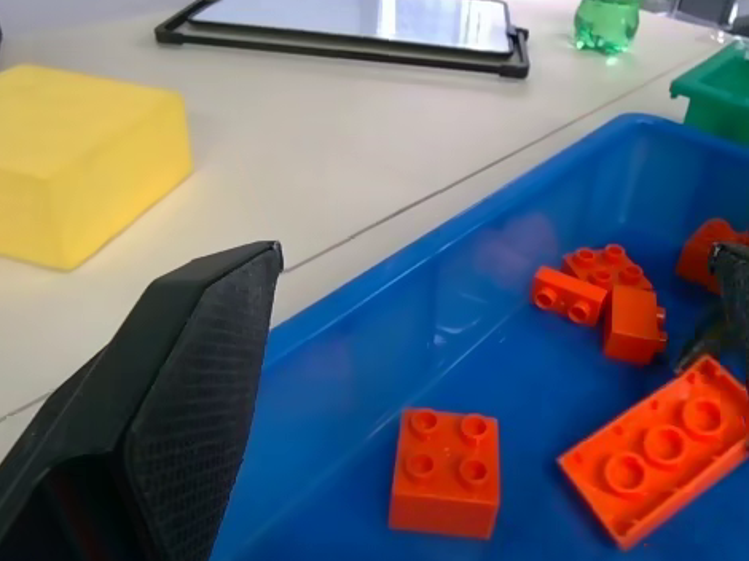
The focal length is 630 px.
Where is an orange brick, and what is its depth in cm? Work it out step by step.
Pixel: (445, 491)
Edge pixels: (441, 533), (455, 414)
Apparent size = sqrt((455 - 441)**2 + (533 - 414)**2) = 120 px
Physical size ~ 3.4 cm
Distance = focal length * physical size / apparent size = 630 * 3.4 / 120 = 17.9 cm
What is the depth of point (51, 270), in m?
0.274
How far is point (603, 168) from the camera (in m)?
0.301
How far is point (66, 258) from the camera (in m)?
0.270
